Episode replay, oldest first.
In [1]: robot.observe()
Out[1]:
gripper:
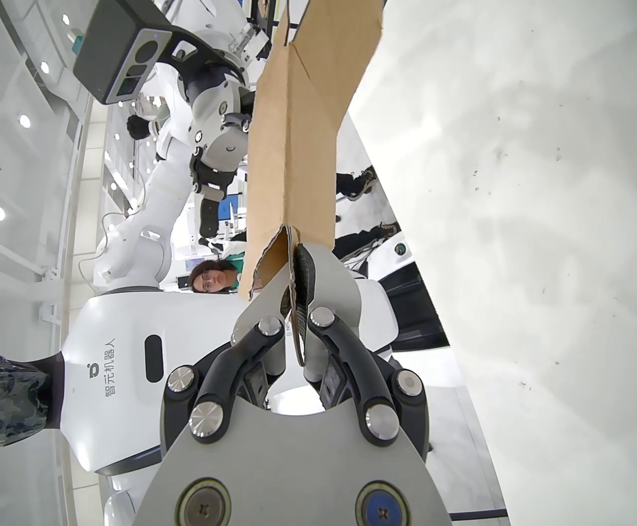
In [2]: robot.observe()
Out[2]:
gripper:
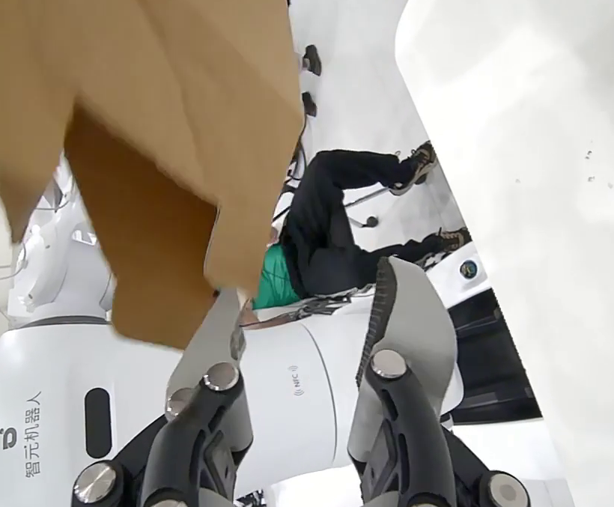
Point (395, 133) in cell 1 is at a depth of 0.43 metres.
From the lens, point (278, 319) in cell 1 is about 0.09 metres away.
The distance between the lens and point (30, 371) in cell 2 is 0.36 metres.
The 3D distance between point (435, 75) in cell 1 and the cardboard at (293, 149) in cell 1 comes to 0.34 metres.
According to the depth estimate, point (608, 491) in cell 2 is 0.29 metres from the camera.
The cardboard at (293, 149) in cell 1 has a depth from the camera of 0.13 metres.
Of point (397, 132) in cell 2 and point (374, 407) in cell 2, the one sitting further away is point (397, 132) in cell 2.
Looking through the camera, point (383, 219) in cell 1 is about 1.45 metres away.
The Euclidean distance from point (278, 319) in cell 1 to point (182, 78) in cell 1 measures 0.25 metres.
